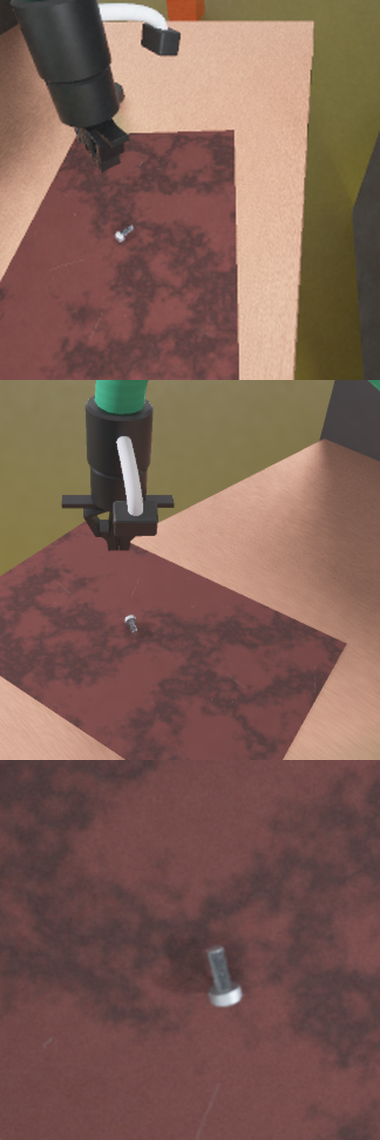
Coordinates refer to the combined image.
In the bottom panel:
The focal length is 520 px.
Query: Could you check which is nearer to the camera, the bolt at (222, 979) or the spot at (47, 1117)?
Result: bolt at (222, 979)
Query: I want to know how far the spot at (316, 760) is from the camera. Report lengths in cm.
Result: 21.8
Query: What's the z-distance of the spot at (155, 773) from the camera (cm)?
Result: 22.5
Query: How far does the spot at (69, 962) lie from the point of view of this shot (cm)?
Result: 25.9
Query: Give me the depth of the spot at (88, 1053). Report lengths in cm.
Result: 27.6
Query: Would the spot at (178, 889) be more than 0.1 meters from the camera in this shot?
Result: Yes
